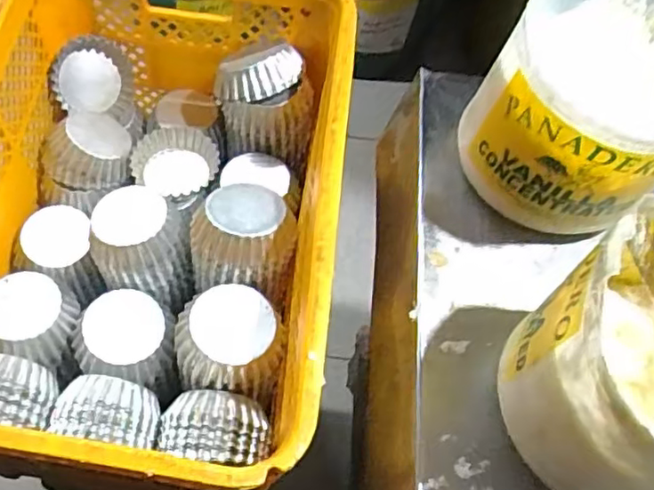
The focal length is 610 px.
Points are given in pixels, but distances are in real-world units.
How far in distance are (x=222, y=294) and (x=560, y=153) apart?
0.288 metres

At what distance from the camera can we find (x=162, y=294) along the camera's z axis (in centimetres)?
61.9

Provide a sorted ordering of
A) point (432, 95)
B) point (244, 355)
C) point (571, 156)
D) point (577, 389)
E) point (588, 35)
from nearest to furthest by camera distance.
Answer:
point (577, 389) < point (571, 156) < point (244, 355) < point (588, 35) < point (432, 95)

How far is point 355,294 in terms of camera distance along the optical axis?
143.5 centimetres

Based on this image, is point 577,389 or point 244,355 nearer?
point 577,389

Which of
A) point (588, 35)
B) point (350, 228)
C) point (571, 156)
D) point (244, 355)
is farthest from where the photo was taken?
point (350, 228)

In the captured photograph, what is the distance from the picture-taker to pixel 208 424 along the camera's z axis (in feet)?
1.648

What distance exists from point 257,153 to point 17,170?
0.271 meters

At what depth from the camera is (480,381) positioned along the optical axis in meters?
0.488

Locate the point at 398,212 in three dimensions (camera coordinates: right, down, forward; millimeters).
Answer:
(71, -32, 665)

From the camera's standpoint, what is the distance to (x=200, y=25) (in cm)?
71.2

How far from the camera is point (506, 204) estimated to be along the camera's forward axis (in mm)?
549

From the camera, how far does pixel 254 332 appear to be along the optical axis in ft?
1.752

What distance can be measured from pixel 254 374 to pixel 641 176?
1.085ft

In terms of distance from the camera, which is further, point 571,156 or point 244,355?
point 244,355

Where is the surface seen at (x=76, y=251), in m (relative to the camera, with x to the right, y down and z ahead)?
(-0.266, 0.006, 0.616)

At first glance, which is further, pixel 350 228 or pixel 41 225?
pixel 350 228

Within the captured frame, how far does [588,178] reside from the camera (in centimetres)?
48.3

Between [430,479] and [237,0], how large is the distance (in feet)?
1.735

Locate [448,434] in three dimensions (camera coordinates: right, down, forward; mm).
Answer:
(85, 139, 459)

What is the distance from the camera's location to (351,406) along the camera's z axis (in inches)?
50.42

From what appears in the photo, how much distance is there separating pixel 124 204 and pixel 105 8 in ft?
0.787

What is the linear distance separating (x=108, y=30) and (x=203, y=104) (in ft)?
0.467
